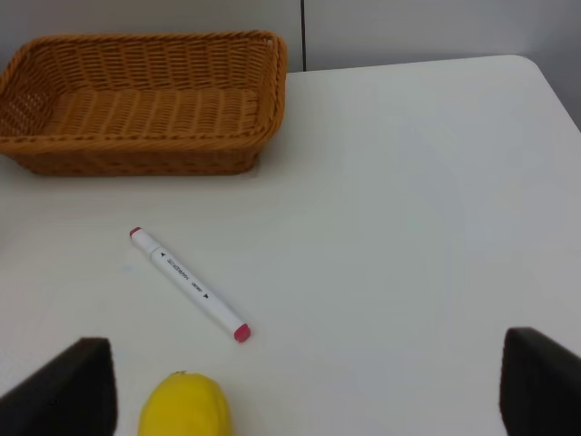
Operator: How far left or right of the fingertips is the marker?
[A] left 86 mm
[B] right 86 mm
Robot: A
Operator: Ignoring left-right and up-down, how far ahead of the fingers along the gripper's pointing direction is the marker?
[A] 287 mm
[B] 573 mm
[C] 405 mm
Robot: A
